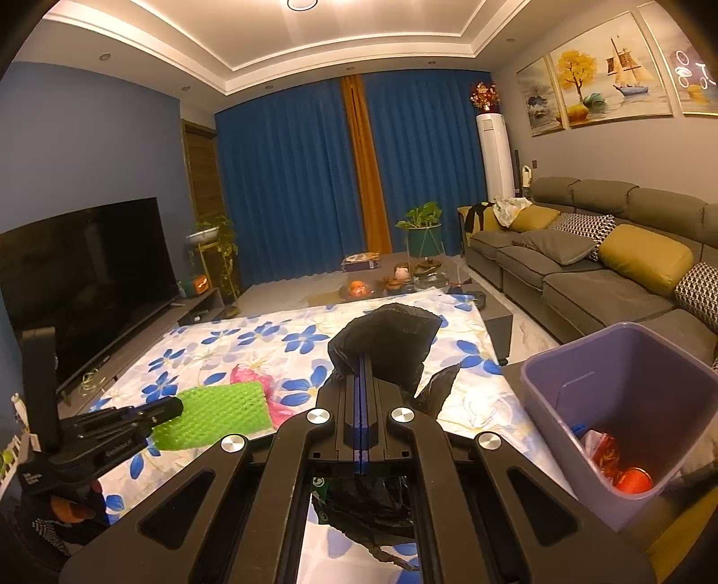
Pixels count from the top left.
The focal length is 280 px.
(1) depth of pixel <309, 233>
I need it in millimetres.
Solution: 3336
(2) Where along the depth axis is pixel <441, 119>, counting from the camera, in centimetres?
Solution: 280.5
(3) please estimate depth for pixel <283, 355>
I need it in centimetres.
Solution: 49.7
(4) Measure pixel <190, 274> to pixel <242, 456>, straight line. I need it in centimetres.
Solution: 269.9
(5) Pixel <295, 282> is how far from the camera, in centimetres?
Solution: 334.5
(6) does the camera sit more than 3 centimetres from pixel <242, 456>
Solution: Yes.
